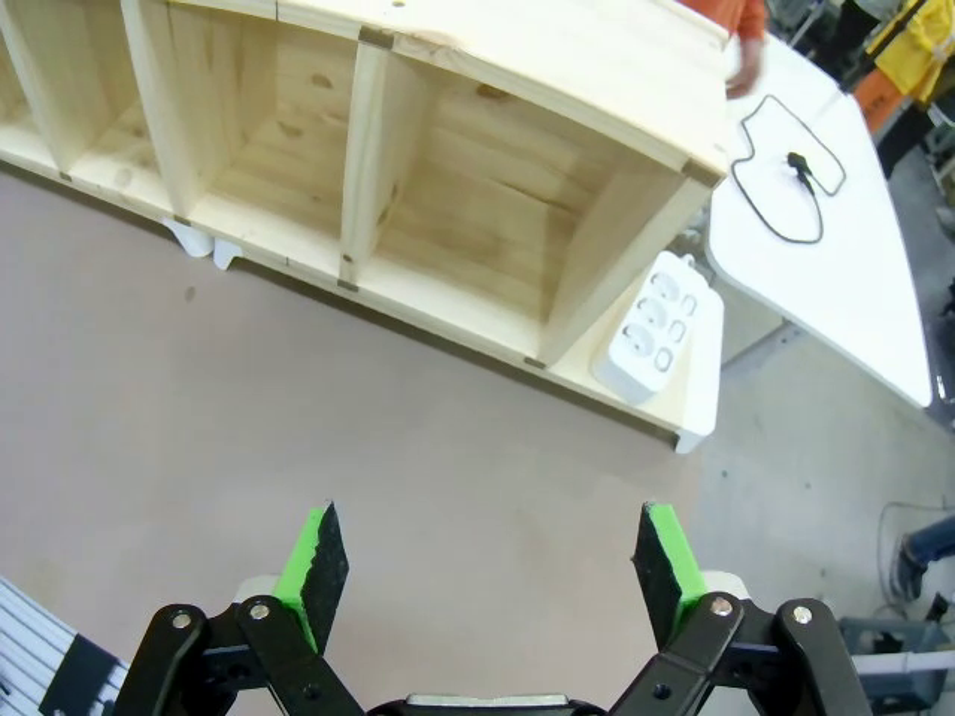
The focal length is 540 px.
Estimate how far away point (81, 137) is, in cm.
44.7
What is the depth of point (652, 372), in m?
0.504
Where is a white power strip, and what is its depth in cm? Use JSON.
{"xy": [634, 364], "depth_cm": 50.0}
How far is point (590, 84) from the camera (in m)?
0.260
